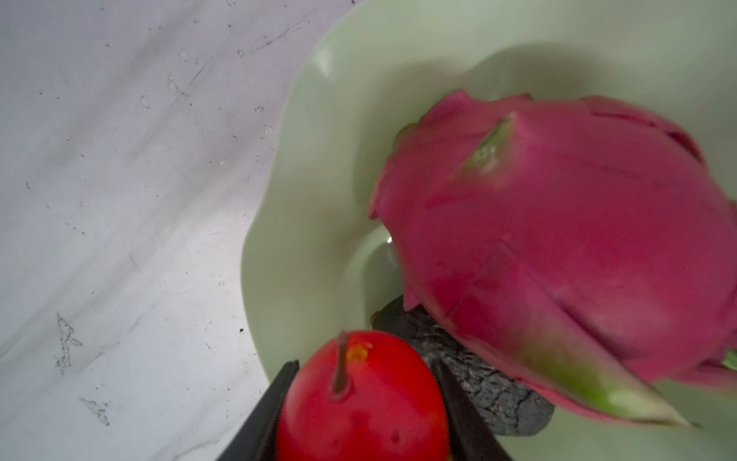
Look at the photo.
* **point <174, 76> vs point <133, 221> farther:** Point <133, 221>.
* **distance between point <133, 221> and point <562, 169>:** 215mm.
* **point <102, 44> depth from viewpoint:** 140mm.
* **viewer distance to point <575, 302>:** 63mm.
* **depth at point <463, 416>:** 70mm.
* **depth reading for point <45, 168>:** 160mm.
